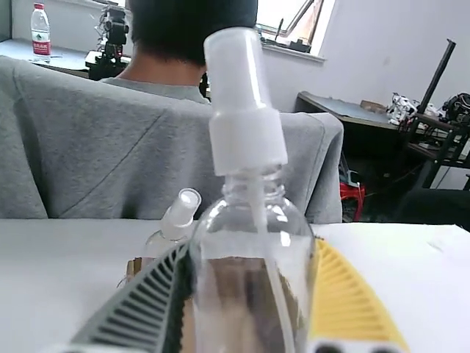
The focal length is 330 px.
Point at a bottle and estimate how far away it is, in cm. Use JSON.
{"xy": [40, 22], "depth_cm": 164.6}
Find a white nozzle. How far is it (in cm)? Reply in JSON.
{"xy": [247, 136], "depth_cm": 9.4}
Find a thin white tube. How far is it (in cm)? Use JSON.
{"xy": [255, 187], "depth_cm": 9.7}
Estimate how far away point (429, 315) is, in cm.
42.2
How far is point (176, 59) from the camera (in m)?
0.503
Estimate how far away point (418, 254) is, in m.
0.554
